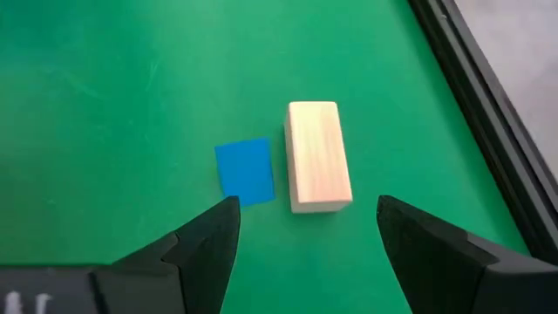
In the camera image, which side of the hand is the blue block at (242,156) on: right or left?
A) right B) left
B
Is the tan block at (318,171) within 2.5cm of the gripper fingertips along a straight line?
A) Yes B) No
B
